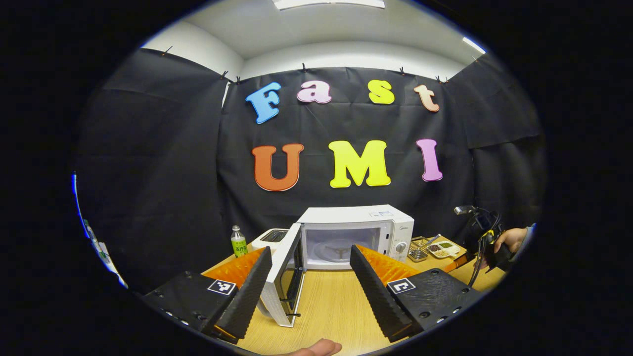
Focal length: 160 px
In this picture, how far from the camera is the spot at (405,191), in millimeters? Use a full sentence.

Seen from the camera, the spot at (405,191) lies at a depth of 763 mm.

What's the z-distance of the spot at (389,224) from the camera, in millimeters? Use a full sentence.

The z-distance from the camera to the spot at (389,224) is 449 mm.

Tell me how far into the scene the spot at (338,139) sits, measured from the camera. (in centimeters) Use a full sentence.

The distance from the camera to the spot at (338,139) is 84.2 cm.

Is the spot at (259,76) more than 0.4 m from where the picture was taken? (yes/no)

Yes.

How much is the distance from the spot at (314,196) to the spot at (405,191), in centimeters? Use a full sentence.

Measured point to point, the spot at (314,196) and the spot at (405,191) are 50.5 cm apart.

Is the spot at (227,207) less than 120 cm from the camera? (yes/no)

Yes.

